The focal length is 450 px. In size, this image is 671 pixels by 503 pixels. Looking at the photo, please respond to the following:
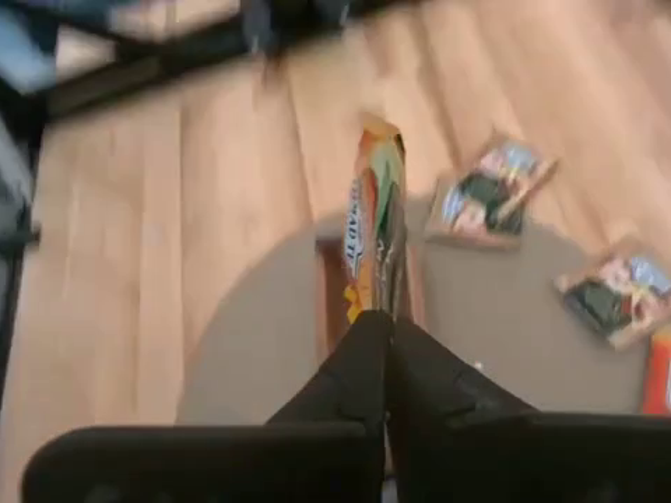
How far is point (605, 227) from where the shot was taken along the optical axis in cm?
35.4

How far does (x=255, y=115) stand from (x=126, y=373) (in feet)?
0.97

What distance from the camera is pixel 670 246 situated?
0.34m

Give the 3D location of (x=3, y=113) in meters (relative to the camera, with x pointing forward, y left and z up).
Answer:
(0.542, 0.399, 0.166)

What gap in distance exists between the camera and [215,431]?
35 mm

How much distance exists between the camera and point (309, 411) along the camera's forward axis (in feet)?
0.20

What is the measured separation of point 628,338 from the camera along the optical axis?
31.2 cm

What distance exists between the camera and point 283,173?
0.46 metres

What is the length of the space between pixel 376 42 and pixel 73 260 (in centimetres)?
40.6

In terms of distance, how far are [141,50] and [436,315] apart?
437 millimetres

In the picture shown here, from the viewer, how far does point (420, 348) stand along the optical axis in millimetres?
83

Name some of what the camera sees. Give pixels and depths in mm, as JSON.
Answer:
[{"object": "desk", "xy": [231, 183], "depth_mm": 470}]

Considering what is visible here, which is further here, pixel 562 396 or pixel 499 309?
pixel 499 309

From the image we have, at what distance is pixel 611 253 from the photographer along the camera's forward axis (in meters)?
0.34

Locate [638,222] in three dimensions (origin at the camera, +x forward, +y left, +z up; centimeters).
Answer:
(35.0, -23.6, 2.2)

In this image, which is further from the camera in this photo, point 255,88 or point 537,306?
point 255,88

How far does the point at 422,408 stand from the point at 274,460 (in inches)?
1.55

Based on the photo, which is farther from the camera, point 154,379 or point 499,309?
point 154,379
